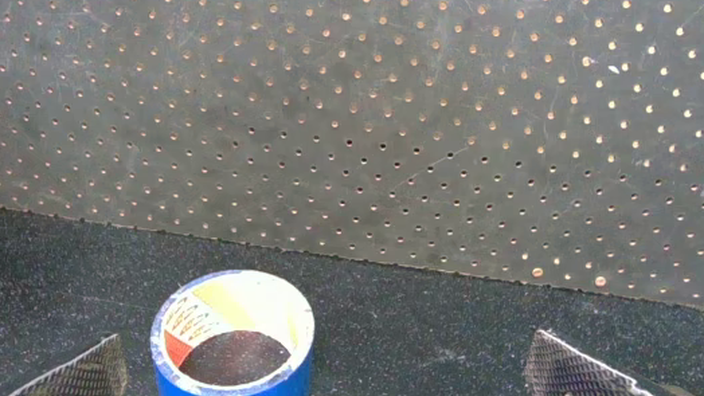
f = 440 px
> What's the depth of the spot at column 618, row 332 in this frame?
34.7 cm.
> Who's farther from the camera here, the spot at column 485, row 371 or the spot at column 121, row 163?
The spot at column 121, row 163.
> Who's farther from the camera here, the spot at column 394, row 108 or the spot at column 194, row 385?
The spot at column 394, row 108.
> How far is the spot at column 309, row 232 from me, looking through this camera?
38.4 cm.
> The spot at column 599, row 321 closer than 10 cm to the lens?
No.
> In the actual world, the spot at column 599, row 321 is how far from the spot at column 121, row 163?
41.7 cm.
